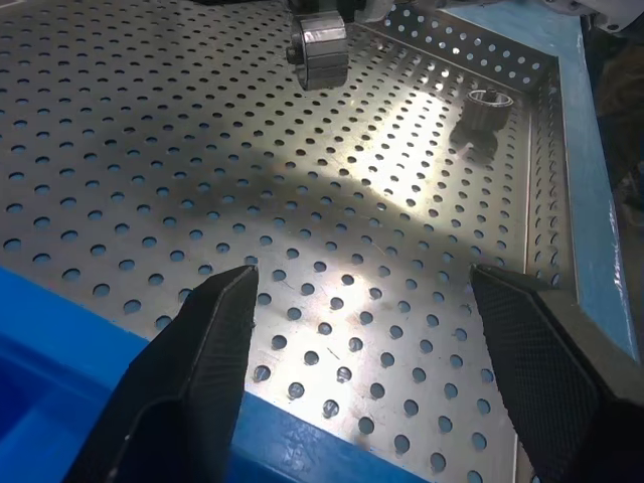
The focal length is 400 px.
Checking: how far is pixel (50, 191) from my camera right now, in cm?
Pixel (50, 191) sits about 18.9 cm away.
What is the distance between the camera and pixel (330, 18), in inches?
That's 7.4 in.
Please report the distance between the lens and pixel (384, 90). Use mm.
Estimated at 330 mm.
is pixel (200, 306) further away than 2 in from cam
Yes
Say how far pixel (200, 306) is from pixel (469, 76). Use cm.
It's about 38.9 cm.
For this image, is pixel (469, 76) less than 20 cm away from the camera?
No
